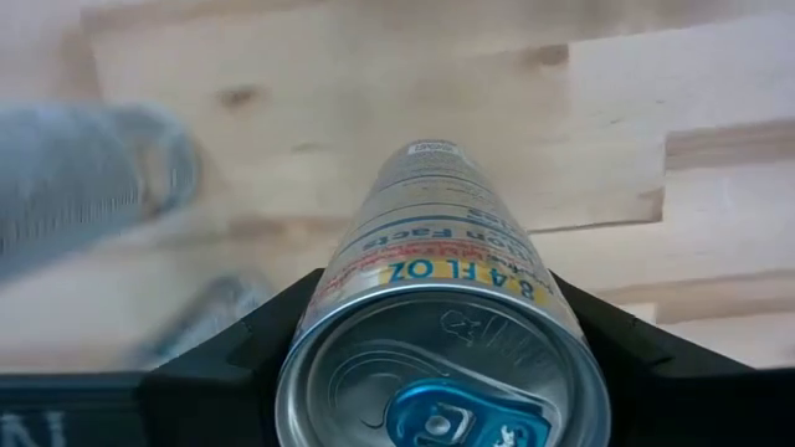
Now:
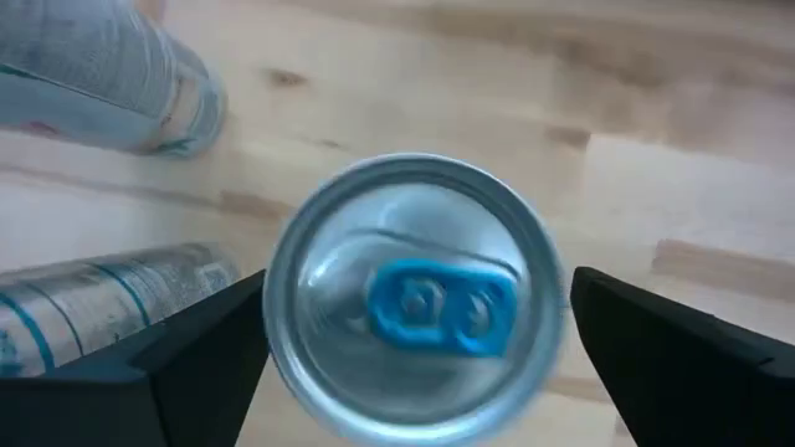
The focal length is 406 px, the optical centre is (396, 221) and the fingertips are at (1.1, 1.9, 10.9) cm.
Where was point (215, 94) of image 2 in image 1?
[180, 139]
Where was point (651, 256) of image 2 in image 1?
[661, 154]
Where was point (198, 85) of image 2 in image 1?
[159, 142]
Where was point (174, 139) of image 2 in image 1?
[162, 202]
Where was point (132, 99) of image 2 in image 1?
[105, 203]
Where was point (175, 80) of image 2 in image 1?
[134, 154]
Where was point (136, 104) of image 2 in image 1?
[111, 203]
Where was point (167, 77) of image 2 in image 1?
[126, 157]
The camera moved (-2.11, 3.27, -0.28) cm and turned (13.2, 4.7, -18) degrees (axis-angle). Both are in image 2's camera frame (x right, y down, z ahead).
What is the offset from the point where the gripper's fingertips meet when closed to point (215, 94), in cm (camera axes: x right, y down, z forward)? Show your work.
In image 1: (180, 139)
Lens distortion: small
With the camera's turn undone = (180, 139) rotated by (-13.2, -4.7, 18) degrees = (167, 163)
Disparity in y = 163 - 94 = 69 px
Pixels from centre = 163 - 221 = -58 px
Depth = (focal length * move down - pixels from centre * move ahead) / disparity = (406 * 3.27 - (-58) * (-0.28)) / 69 = (1327.62 - 16.24) / 69 = 1311.38 / 69 = 19.0 cm
Right of the camera = (x - centre x) * depth / focal length = (215 - 396) * 19.0 / 406 = -8.5 cm
Down from the camera = (y - centre y) * depth / focal length = (94 - 221) * 19.0 / 406 = -5.9 cm
From the fingertips = (right, down, depth) - fingertips = (-8.5, -5.9, 19.0) - (1.1, 1.9, 10.9) = (-9.6, -7.8, 8.1) cm
Is that point where the fingertips would close? no
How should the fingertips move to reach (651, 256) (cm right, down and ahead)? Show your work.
In image 1: (661, 154)
Lens distortion: small
With the camera's turn undone = (661, 154) rotated by (-13.2, -4.7, 18) degrees = (612, 325)
Disparity in y = 325 - 256 = 69 px
Pixels from centre = 325 - 221 = 104 px
Depth = (focal length * move down - pixels from centre * move ahead) / disparity = (406 * 3.27 - 104 * (-0.28)) / 69 = (1327.62 - (-29.12)) / 69 = 1356.74 / 69 = 19.7 cm
Right of the camera: about 12.6 cm
Down from the camera: about 1.7 cm
From the fingertips = (right, down, depth) - fingertips = (12.6, 1.7, 19.7) - (1.1, 1.9, 10.9) = (11.5, -0.2, 8.8) cm
Is that point where the fingertips would close? no
